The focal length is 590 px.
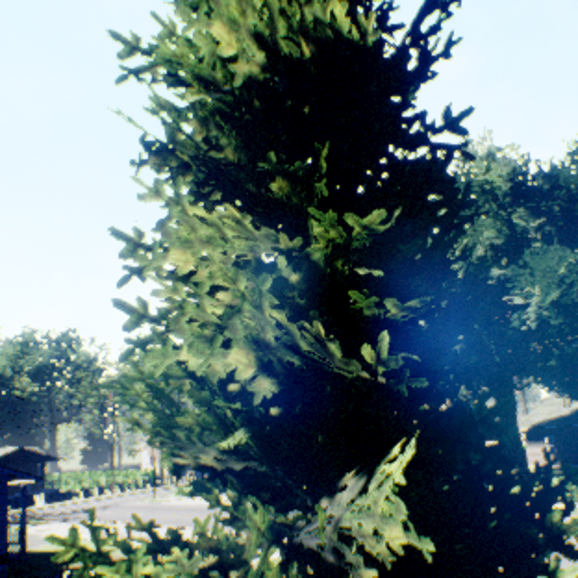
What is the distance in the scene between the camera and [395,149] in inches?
346

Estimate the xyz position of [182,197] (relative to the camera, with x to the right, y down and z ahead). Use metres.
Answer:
(-1.28, -1.13, 7.57)

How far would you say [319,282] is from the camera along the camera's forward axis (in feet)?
25.5

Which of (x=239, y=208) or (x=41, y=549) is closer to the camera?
(x=239, y=208)

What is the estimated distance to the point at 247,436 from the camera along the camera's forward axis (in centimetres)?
718

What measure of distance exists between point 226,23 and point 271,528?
6.01m

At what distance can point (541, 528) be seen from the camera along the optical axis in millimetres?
7443

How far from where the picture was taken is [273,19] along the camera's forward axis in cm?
762

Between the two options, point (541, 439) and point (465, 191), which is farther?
point (541, 439)

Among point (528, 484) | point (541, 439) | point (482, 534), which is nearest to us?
point (482, 534)

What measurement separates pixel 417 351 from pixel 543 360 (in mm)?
31776

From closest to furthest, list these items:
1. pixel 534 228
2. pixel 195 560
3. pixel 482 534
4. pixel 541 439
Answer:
pixel 482 534 < pixel 195 560 < pixel 534 228 < pixel 541 439

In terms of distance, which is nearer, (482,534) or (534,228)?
(482,534)

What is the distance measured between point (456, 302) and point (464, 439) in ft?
6.32

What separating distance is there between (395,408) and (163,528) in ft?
87.4

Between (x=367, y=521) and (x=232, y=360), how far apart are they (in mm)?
2301

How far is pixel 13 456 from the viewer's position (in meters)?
76.3

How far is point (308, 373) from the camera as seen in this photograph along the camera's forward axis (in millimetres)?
7386

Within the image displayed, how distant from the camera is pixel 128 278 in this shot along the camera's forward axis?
29.3 ft

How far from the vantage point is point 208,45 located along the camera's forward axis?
8351 millimetres

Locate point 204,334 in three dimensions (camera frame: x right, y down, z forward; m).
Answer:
(-1.05, 0.60, 7.80)

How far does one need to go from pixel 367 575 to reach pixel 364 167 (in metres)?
5.62

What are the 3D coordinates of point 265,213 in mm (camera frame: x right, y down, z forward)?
(-282, -1047, 8458)
